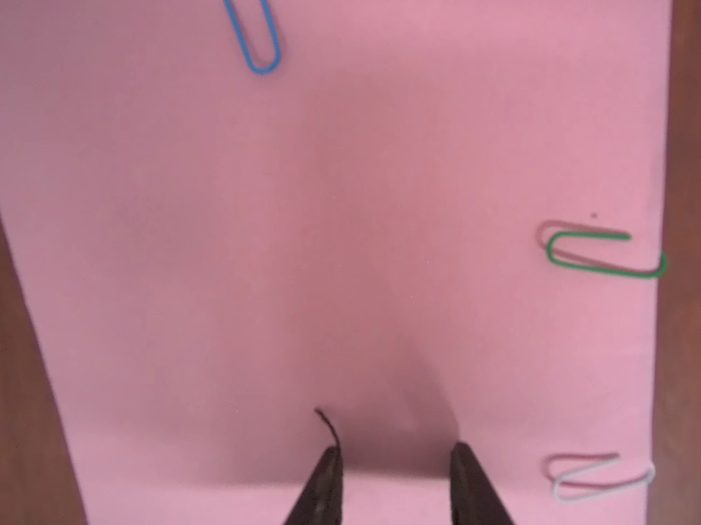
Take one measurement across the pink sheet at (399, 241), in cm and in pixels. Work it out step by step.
Actual size ≈ 16.2 cm
Edges: (8, 241), (661, 241)
Apparent size = 661 - 8 = 653 px
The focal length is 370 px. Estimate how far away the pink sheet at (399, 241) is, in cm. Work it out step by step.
Depth = focal length * actual size / apparent size = 370 * 16.2 / 653 = 9.2 cm
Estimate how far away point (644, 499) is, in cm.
10.0
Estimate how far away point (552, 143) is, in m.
0.084
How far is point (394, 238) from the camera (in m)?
0.089
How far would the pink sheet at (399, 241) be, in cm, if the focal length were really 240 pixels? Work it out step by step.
Depth = focal length * actual size / apparent size = 240 * 16.2 / 653 = 6.0 cm
